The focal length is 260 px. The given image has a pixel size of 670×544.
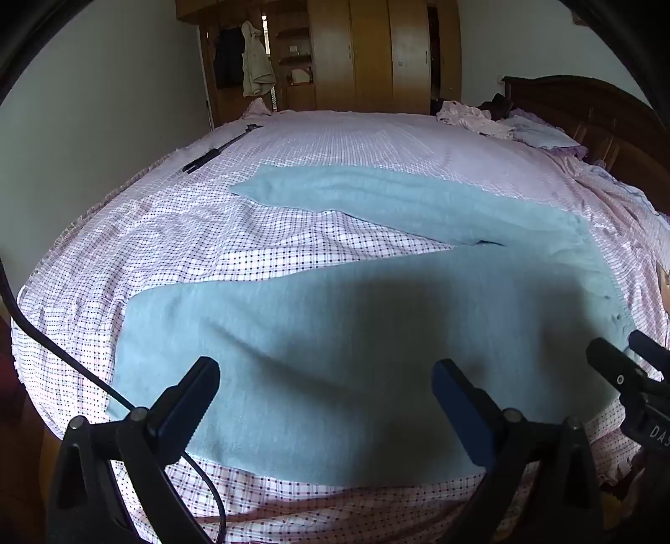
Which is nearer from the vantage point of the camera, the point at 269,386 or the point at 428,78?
the point at 269,386

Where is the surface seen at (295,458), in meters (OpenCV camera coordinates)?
(-0.022, 0.121, 0.148)

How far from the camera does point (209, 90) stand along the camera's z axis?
2398 mm

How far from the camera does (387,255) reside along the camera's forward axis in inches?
10.39

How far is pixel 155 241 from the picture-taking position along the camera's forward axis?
31.5cm

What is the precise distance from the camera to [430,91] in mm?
2031

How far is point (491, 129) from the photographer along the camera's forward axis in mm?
1024

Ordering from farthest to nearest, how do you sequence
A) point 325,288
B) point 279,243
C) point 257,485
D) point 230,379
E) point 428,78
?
1. point 428,78
2. point 279,243
3. point 325,288
4. point 230,379
5. point 257,485

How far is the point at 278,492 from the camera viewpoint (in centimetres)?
13.7

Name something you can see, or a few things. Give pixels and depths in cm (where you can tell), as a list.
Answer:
- wardrobe (377,55)
- black rod (218,151): 64.3 cm
- pink checked sheet (176,234): 32.0 cm
- black cable (63,352)

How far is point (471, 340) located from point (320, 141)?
658 millimetres

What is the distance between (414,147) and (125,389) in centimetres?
77.1

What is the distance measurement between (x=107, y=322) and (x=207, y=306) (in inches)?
5.81

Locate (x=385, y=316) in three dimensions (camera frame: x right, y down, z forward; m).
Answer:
(0.049, 0.027, 0.210)

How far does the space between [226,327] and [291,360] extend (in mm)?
69

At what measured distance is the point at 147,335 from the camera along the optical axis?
0.728ft

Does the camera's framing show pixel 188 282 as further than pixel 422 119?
No

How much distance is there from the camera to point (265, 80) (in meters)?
2.188
